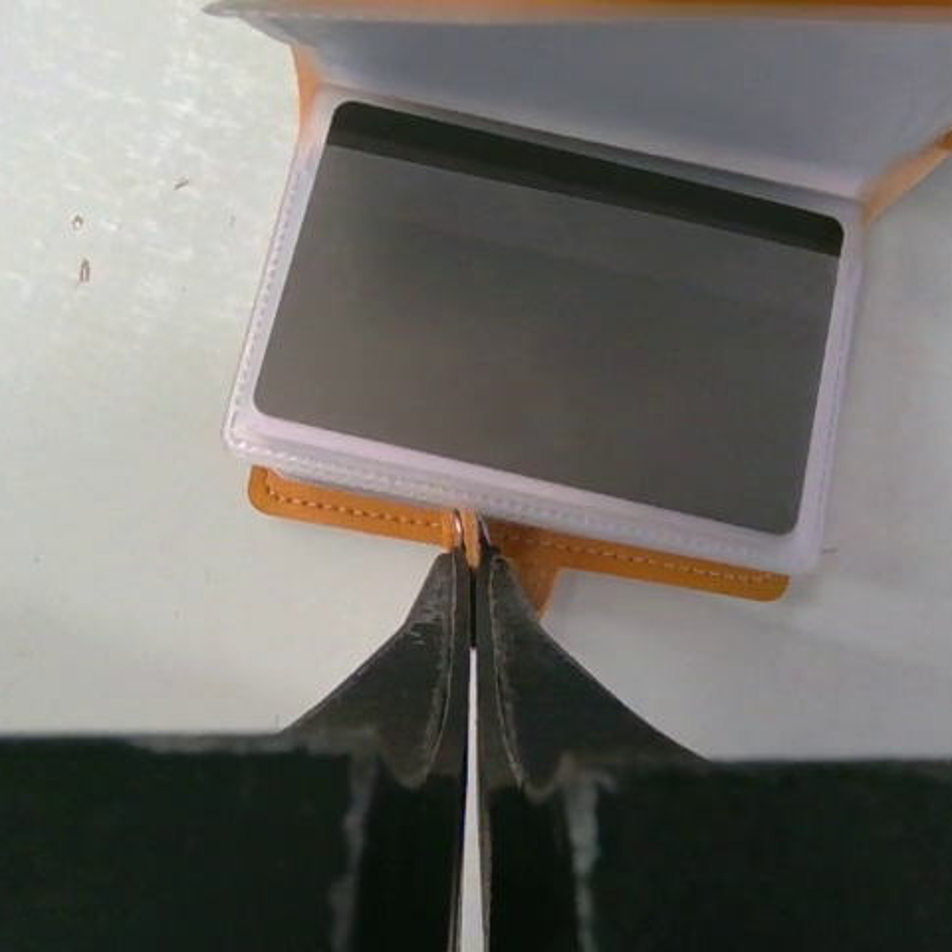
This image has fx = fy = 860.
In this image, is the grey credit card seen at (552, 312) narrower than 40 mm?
Nope.
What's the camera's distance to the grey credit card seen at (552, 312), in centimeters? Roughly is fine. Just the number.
14
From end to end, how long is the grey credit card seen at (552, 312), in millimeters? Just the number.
92
